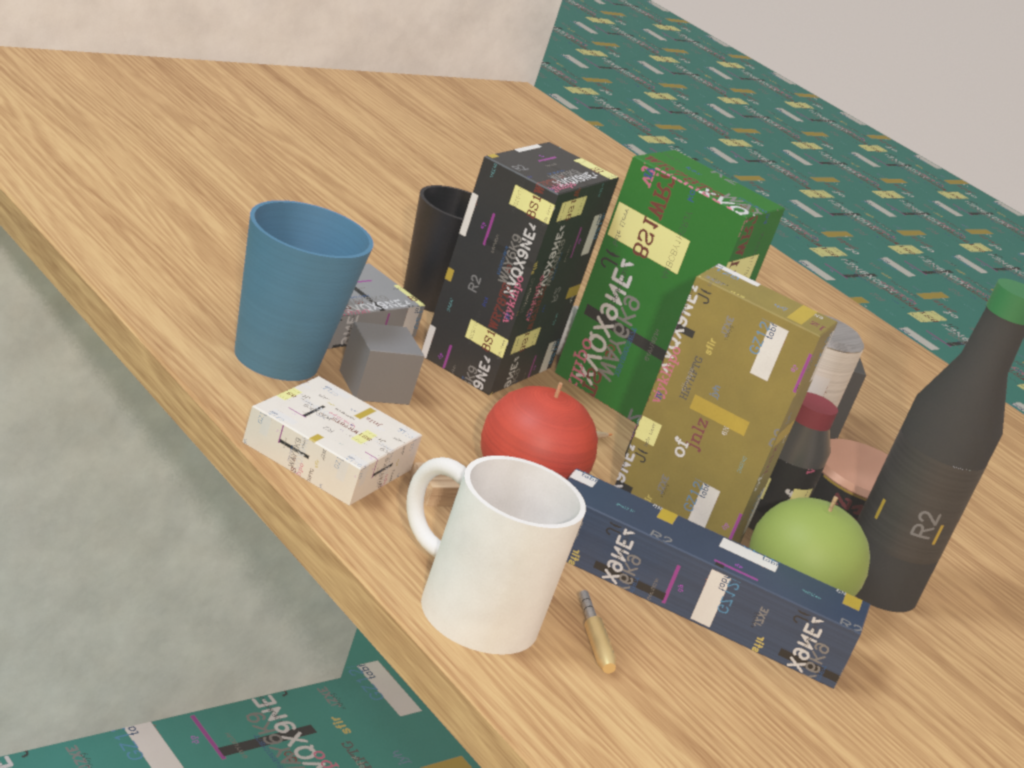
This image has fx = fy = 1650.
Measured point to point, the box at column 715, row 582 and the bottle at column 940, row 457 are 17.6 centimeters apart.
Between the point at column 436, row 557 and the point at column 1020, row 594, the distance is 48.4 centimeters.
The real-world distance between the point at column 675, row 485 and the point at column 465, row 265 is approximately 23.0 centimeters.
